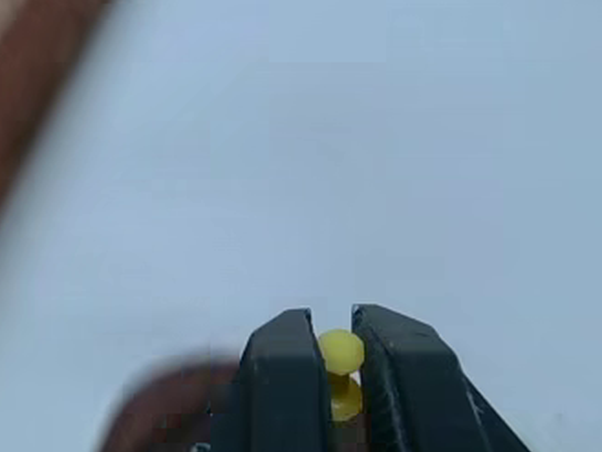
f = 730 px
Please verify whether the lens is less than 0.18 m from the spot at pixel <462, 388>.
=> Yes.
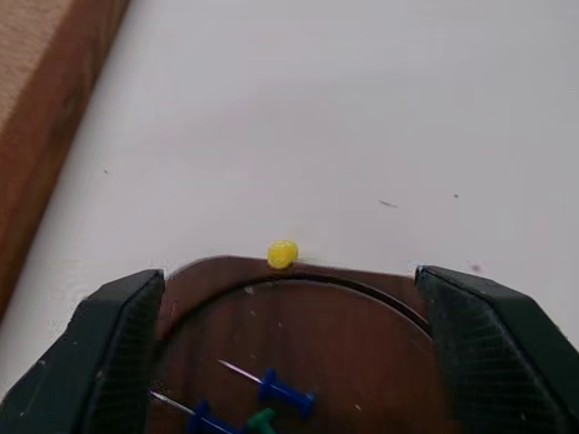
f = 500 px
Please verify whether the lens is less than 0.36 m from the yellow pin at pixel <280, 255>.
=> Yes.
